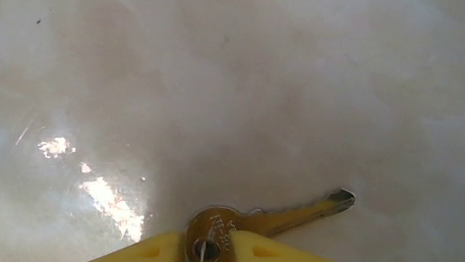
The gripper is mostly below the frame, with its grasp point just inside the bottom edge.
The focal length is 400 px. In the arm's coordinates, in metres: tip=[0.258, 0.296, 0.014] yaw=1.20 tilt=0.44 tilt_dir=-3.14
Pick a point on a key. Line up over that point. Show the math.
Key: at (212, 224)
Spot straight below the gripper: (208, 248)
Error right in the image ≈ 0.000 m
Error up in the image ≈ 0.004 m
Image right, in the arm's axes = (cos(yaw), sin(yaw)) = (cos(1.20), sin(1.20)) = (0.362, 0.932)
Image up, in the arm's axes = (-sin(yaw), cos(yaw)) = (-0.932, 0.362)
Move = error right · image right + error up · image up = 0.000 · (0.362, 0.932) + 0.004 · (-0.932, 0.362) = (-0.004, 0.001) m
New position = tip + move = (0.258, 0.296) + (-0.004, 0.001) = (0.254, 0.297) m
Length of the move = √((-0.004)² + 0.001²) = 0.004 m
Lined up to begin with (within 0.02 m)? 0.004 < 0.02, so yes
